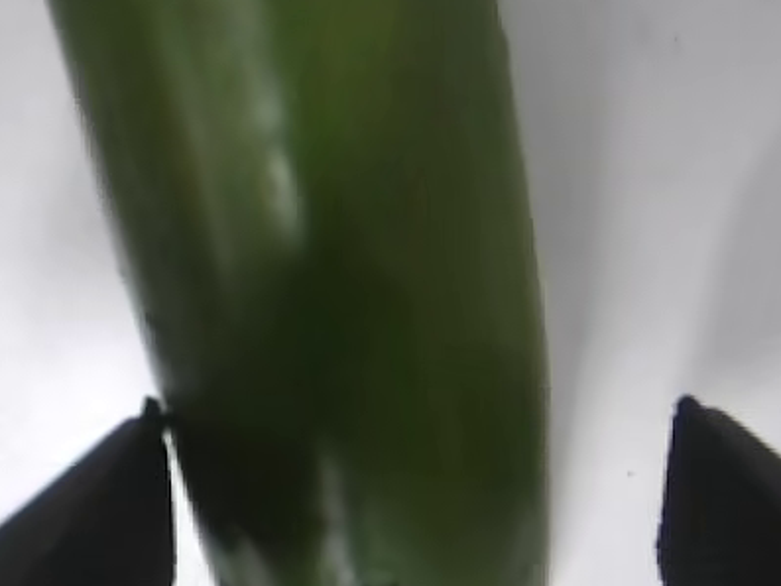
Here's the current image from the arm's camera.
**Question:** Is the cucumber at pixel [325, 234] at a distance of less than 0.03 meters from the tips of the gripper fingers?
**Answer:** no

